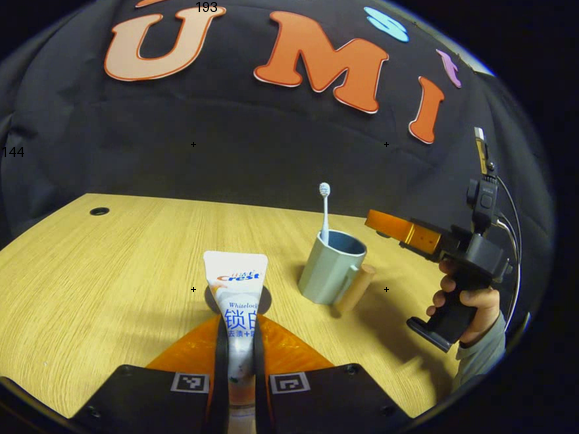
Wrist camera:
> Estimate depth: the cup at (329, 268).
approximately 317 mm
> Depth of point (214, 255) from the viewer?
approximately 140 mm
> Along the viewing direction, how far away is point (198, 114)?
approximately 512 mm
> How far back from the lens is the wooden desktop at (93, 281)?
approximately 222 mm
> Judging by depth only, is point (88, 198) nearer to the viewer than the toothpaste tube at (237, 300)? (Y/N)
N
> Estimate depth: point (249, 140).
approximately 606 mm
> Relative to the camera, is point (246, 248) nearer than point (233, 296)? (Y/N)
N
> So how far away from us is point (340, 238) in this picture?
approximately 375 mm
